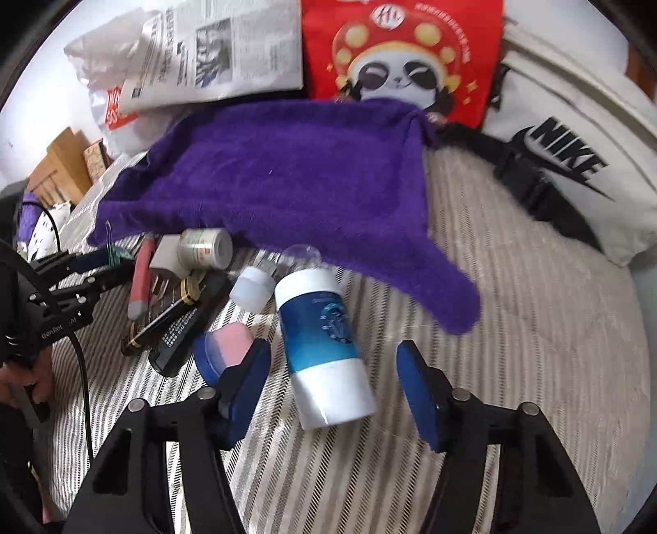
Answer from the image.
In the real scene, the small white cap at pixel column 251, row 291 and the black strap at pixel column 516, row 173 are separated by 26.6 centimetres, point to point.
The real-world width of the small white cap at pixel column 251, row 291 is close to 2.3 centimetres.
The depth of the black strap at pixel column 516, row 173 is 19.2 centimetres.
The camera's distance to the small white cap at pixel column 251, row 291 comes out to 14.2 centimetres.
